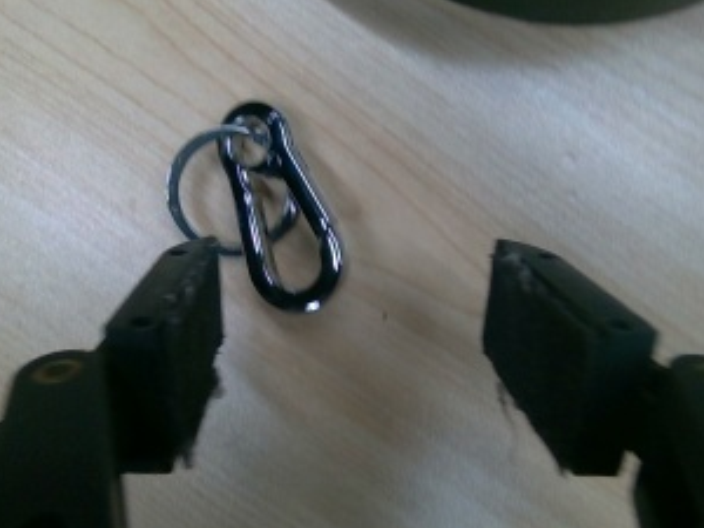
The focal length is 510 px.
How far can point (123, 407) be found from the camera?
2.73 inches

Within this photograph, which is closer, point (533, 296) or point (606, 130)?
point (533, 296)

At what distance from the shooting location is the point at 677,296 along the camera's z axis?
12.6 cm

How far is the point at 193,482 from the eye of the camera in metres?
0.127

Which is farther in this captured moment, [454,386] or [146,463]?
[454,386]

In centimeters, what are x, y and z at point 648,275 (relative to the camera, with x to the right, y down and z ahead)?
(7.0, 0.3, 12.5)

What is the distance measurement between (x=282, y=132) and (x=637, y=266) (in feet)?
0.292

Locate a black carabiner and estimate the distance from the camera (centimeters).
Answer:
(285, 221), 12.0 centimeters

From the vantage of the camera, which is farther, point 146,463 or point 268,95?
point 268,95

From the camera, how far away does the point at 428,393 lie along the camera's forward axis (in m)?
0.127

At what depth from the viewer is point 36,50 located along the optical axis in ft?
0.379

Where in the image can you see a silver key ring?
(195, 188)

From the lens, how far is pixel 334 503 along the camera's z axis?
129 mm

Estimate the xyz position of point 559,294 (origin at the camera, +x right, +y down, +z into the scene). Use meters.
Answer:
(0.032, 0.005, 0.081)

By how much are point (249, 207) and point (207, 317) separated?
3.7cm

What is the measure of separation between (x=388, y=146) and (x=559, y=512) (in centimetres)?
10.0

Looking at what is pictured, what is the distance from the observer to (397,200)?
12.2 centimetres

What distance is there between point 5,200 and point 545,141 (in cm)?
13.1

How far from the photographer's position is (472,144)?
0.396 ft
